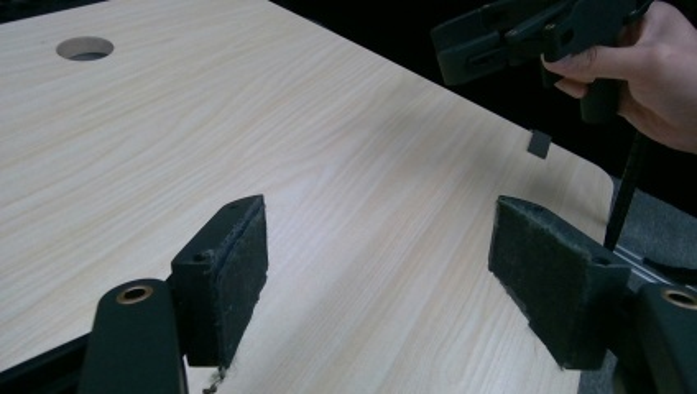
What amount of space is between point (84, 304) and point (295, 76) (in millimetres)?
291

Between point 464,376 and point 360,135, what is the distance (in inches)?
8.83

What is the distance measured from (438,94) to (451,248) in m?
0.221

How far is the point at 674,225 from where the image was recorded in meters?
1.373

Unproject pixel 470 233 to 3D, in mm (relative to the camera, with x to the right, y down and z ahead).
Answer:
(101, 30, 294)

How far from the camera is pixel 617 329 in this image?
69 millimetres

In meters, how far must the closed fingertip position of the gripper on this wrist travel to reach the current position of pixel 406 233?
0.173

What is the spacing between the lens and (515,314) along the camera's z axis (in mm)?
252

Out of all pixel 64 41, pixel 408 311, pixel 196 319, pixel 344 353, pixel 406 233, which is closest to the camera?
pixel 196 319

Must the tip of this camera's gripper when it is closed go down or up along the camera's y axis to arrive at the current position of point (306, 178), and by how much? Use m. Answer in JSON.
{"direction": "up", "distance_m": 0.024}

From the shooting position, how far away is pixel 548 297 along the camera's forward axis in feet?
0.259

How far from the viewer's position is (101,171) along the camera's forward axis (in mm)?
267

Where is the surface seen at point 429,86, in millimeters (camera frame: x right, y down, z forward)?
(99, -136, 436)

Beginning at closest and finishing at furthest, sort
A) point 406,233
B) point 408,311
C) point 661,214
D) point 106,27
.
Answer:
point 408,311
point 406,233
point 106,27
point 661,214

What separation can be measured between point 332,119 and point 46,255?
0.817 ft

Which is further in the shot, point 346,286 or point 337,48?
point 337,48

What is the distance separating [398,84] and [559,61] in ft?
0.700

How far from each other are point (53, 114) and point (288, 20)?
0.301 meters

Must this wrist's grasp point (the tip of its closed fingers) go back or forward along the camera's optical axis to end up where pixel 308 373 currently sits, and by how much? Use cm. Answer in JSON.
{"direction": "forward", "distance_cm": 9.0}

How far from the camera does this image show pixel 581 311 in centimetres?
7.0

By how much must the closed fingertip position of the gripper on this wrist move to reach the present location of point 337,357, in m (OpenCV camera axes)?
(-0.016, 0.088, 0.099)

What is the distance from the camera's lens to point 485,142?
0.382 metres

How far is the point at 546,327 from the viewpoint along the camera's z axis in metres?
0.079

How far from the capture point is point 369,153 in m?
0.336

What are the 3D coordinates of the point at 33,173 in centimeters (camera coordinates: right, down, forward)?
(-22.8, -1.8, 25.6)

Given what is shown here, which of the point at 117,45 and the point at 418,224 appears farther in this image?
the point at 117,45

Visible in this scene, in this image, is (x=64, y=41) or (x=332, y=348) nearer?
(x=332, y=348)
